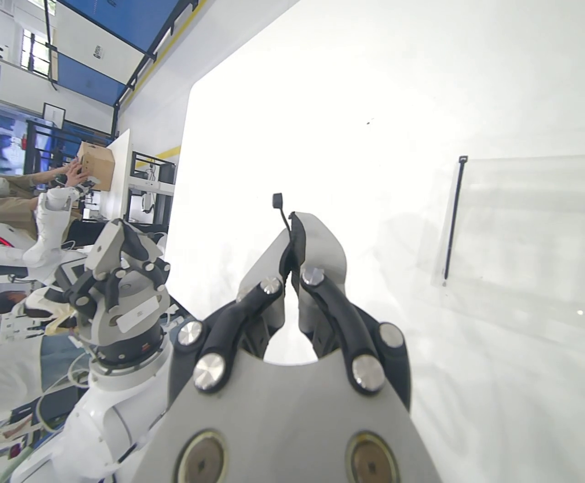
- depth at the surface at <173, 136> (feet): 7.6
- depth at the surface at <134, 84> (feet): 11.3
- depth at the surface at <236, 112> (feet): 1.4
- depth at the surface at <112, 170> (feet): 4.5
